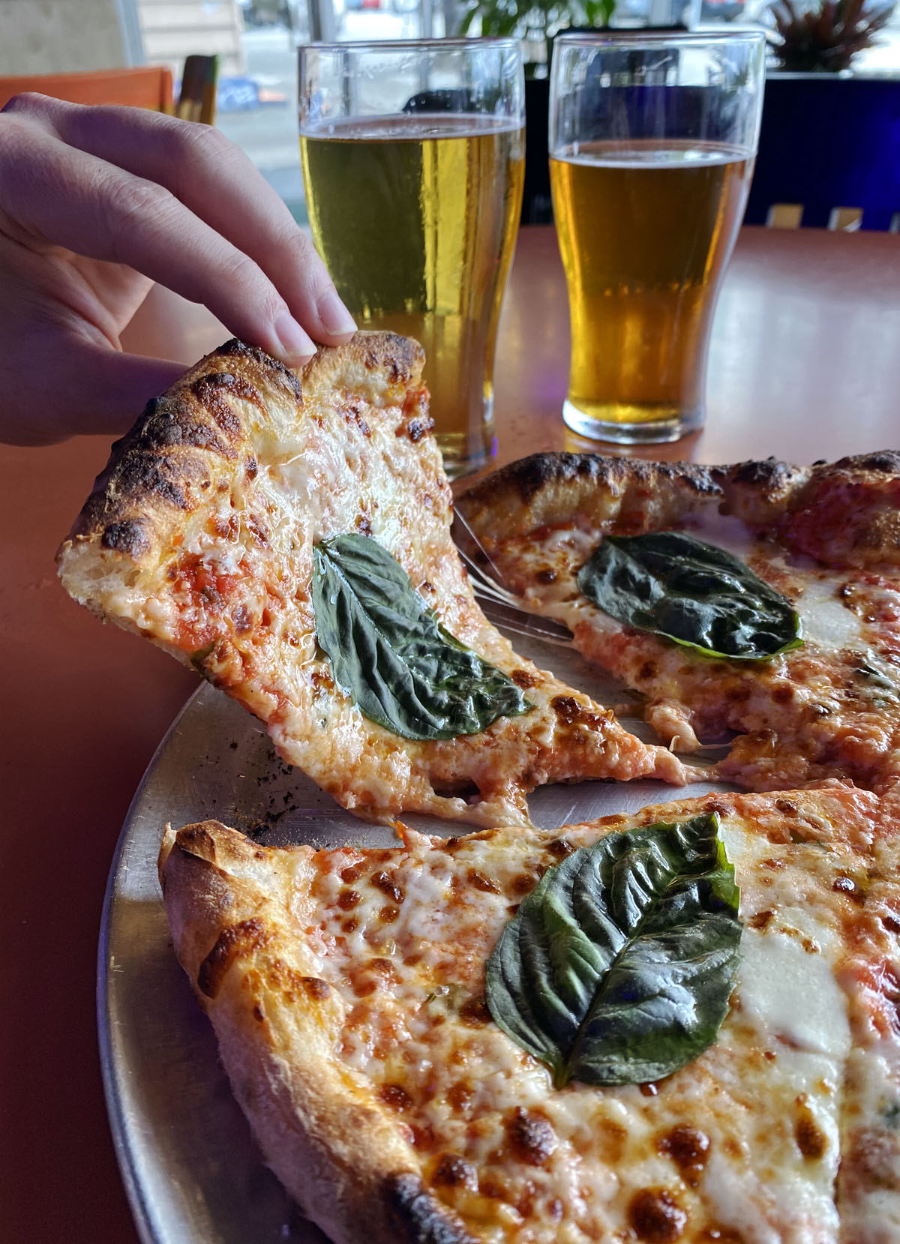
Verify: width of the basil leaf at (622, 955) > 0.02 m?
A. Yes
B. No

A.

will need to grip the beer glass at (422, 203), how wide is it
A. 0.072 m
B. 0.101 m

A.

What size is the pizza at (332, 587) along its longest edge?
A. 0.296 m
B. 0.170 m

B.

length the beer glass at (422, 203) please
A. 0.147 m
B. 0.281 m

A.

